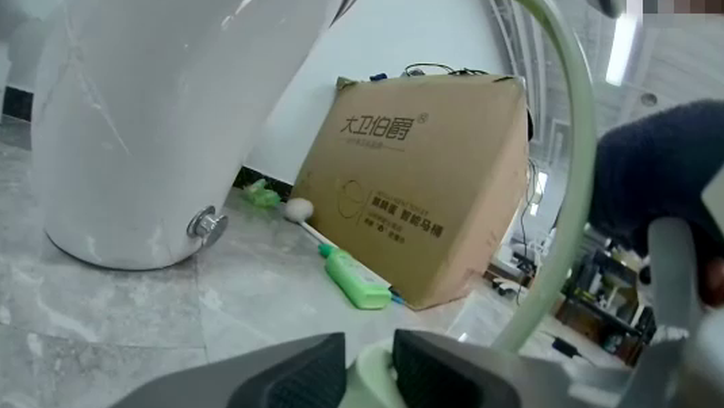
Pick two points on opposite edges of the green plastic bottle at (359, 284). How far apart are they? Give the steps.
Actual size ~ 15.7 cm
Edges: (326, 261), (386, 304)
Size in pixels = sqrt((386 - 326)**2 + (304 - 261)**2) = 74 px
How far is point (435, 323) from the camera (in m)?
0.440
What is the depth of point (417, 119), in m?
0.549
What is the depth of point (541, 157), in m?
3.451
